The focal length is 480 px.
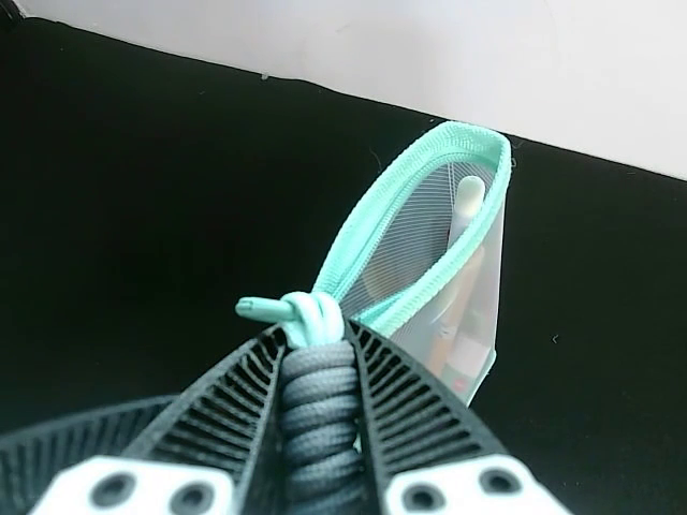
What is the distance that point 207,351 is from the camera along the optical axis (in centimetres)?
39.3

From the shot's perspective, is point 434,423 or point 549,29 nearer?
point 434,423

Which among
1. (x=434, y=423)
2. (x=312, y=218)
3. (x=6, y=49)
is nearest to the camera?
(x=434, y=423)

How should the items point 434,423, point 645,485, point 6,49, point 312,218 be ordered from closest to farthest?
point 434,423 → point 645,485 → point 312,218 → point 6,49

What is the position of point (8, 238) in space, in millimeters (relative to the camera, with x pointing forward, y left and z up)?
(468, 337, 19)

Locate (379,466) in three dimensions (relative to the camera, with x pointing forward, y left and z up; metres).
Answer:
(0.084, -0.004, -0.036)

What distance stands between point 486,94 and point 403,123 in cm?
8.7

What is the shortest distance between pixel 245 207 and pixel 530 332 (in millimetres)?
277

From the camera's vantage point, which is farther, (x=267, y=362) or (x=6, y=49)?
(x=6, y=49)

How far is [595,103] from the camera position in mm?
433

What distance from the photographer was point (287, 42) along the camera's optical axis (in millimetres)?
497

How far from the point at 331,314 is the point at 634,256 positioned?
1.190ft

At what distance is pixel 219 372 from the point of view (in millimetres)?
108

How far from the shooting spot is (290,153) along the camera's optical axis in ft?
1.619

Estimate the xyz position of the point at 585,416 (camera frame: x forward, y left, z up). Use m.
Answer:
(0.342, -0.161, -0.112)

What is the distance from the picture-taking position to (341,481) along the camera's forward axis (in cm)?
10.6

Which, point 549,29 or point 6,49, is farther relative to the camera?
point 6,49

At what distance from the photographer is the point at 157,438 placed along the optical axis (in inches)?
3.39

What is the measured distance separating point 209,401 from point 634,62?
0.433m

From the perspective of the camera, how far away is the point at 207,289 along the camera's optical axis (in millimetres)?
421

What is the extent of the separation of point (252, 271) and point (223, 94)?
0.780 feet

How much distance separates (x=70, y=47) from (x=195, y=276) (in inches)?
16.01

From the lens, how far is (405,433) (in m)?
0.092
